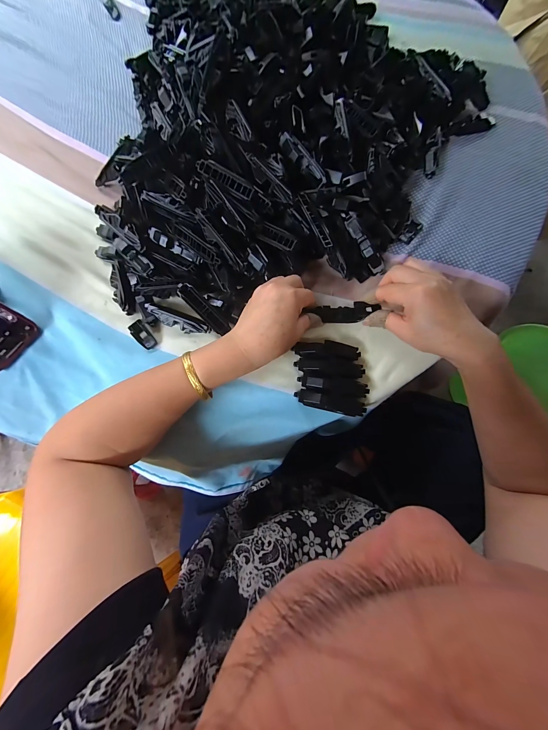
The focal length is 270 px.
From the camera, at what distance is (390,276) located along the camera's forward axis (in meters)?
0.297

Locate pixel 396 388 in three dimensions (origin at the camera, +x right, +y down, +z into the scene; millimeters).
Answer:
(147, 28, 324)

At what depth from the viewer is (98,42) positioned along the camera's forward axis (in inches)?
19.06

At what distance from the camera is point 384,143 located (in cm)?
37.0

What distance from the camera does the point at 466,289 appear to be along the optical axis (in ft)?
1.115

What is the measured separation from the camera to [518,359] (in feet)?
3.091

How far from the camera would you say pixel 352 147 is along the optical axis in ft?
1.171

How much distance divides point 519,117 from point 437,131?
16.5cm

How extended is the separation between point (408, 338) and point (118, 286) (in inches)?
13.75

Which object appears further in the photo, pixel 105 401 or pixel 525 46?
pixel 525 46

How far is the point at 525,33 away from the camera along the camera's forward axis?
93.4 centimetres

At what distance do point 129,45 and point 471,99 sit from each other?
0.596 meters

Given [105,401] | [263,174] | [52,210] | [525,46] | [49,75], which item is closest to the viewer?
[105,401]

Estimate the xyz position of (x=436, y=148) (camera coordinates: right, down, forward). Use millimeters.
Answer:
(232, -310, 386)

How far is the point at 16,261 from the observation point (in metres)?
0.361

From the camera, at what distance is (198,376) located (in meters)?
0.261

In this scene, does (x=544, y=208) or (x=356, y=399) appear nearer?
(x=356, y=399)

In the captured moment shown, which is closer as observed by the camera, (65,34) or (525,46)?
(65,34)

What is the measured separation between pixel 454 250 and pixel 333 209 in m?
0.177

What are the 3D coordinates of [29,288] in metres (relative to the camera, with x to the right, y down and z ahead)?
(-0.318, -0.100, 0.351)

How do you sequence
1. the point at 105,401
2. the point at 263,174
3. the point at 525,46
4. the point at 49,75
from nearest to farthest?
the point at 105,401
the point at 263,174
the point at 49,75
the point at 525,46

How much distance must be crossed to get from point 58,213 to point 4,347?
0.674 ft
